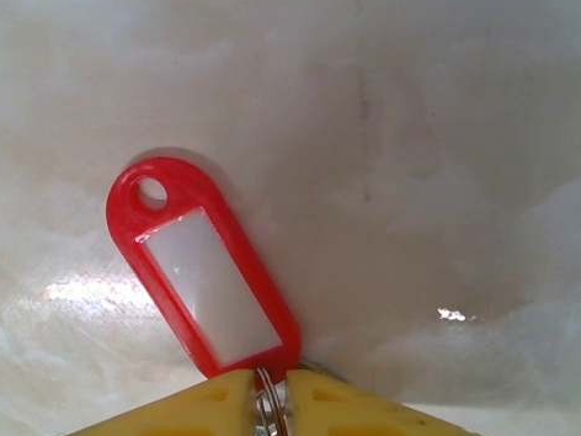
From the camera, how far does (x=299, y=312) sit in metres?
0.09

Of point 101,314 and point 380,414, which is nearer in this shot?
point 380,414

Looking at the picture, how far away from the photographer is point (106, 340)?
0.10 m

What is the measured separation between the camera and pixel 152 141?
0.266 feet

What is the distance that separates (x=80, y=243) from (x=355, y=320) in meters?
0.05

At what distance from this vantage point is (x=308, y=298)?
3.54 inches

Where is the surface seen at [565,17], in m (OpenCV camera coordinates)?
(0.038, -0.028, 0.068)

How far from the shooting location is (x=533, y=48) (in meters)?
0.07

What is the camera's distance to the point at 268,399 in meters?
0.10

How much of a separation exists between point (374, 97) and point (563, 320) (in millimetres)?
51

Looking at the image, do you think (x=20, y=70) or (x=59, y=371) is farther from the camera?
(x=59, y=371)

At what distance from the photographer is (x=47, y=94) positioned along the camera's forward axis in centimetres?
8.0

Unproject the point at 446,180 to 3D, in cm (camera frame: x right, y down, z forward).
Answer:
(2.5, -0.6, 7.9)

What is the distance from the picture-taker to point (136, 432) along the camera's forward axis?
0.222 feet

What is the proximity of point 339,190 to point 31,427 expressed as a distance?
93 mm

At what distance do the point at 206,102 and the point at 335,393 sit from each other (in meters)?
0.05

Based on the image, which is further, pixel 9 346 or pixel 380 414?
pixel 9 346

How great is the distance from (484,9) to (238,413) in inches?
2.70

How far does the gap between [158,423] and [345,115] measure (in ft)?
0.18

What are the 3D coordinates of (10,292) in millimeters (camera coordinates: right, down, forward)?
(-58, 15, 97)

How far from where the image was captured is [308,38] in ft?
0.24
